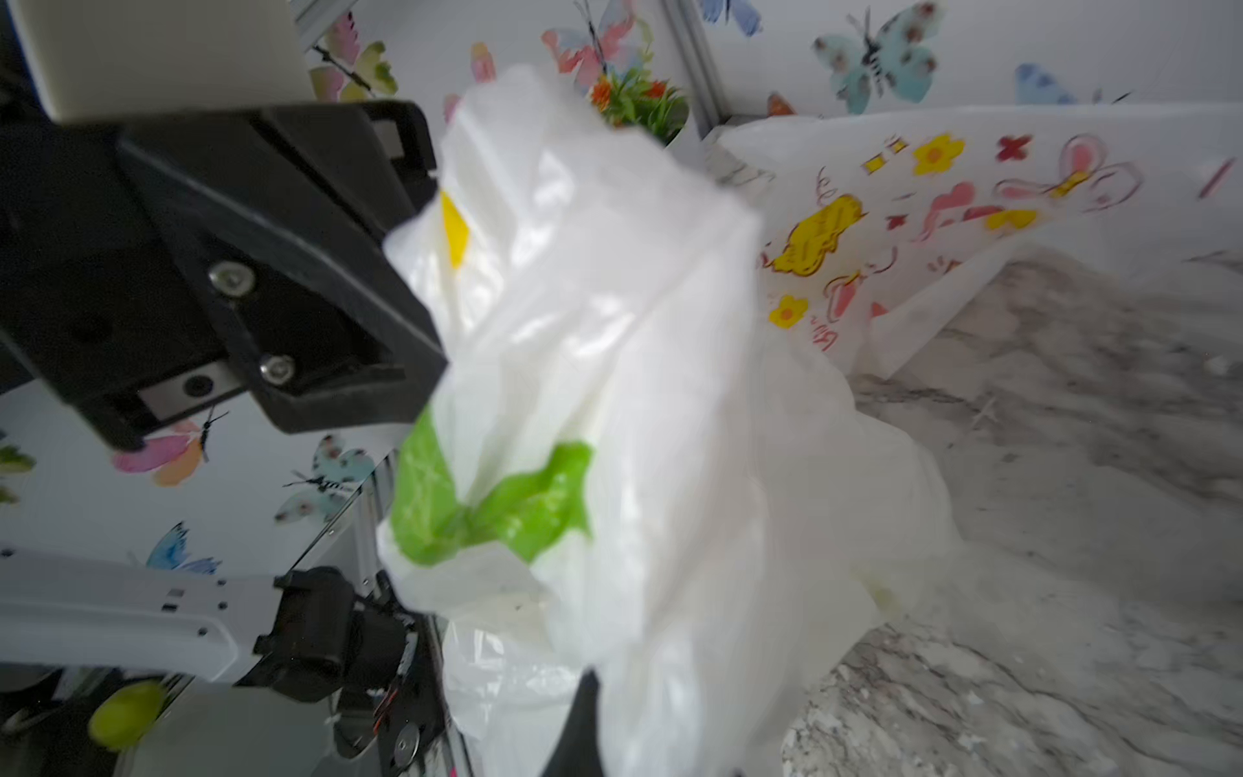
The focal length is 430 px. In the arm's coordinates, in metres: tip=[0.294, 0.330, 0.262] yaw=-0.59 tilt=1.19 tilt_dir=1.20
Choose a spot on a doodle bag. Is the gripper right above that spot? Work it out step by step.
Doodle bag: pixel (904, 201)
Where the gripper would land: (823, 713)
Gap right in the image ~ 0.155 m
Gap up in the image ~ 0.311 m
Image right, in the arm's axes = (cos(yaw), sin(yaw)) = (cos(-0.59), sin(-0.59)) = (0.831, -0.556)
Image up, in the arm's axes = (-sin(yaw), cos(yaw)) = (0.556, 0.831)
Move = gap right * image right + gap up * image up = 0.155 * (0.831, -0.556) + 0.311 * (0.556, 0.831) = (0.302, 0.172) m
New position = tip + move = (0.294, 0.330) + (0.302, 0.172) = (0.596, 0.502) m
Length of the move = sqrt(0.302**2 + 0.172**2) = 0.348 m
Lined up (within 0.02 m)? 0.348 >= 0.02, so no
